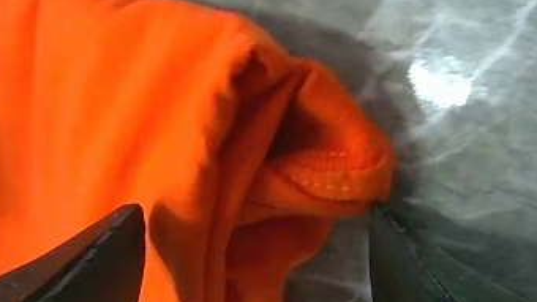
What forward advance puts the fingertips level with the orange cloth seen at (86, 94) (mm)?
37 mm
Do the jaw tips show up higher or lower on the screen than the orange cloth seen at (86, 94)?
lower
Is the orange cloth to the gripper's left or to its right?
left
